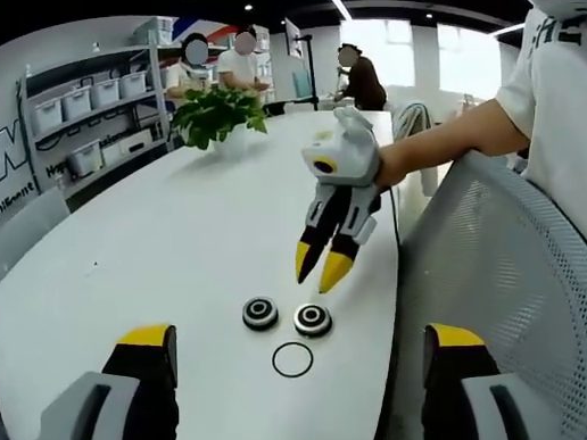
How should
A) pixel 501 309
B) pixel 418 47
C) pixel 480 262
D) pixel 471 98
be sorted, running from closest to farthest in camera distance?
pixel 501 309, pixel 480 262, pixel 471 98, pixel 418 47

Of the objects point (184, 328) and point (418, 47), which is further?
point (418, 47)

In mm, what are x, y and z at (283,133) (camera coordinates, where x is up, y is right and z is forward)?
(434, -53, 1159)

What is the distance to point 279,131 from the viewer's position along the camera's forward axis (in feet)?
4.05

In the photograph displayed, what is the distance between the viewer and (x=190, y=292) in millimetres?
330

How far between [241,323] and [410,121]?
3.141 ft

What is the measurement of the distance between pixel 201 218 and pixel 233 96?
0.53 meters

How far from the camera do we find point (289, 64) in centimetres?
476.9

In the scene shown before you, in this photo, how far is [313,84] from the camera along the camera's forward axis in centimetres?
198.0

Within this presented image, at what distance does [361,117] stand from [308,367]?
10.50 inches

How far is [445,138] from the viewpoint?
264mm

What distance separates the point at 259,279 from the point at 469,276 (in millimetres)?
272

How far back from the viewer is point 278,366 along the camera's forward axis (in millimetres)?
222

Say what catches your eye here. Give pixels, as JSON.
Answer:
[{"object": "mesh chair", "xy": [520, 283]}, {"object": "loose black rubber ring", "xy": [291, 359]}]

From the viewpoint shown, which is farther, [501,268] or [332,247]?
[332,247]

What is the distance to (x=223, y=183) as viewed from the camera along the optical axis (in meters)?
0.68

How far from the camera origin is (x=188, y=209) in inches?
22.41

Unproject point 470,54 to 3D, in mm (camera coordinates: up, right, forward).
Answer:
(3794, 3897, 3316)
